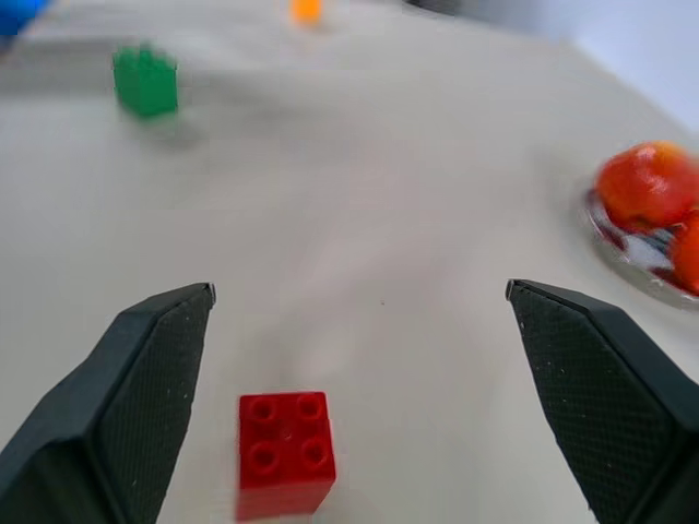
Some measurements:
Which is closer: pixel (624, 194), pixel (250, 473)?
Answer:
Pixel (250, 473)
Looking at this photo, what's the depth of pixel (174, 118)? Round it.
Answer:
0.33 m
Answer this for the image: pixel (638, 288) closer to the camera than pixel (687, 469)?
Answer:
No
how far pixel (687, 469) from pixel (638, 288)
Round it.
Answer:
0.31 m
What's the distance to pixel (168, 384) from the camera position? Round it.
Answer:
0.08 m
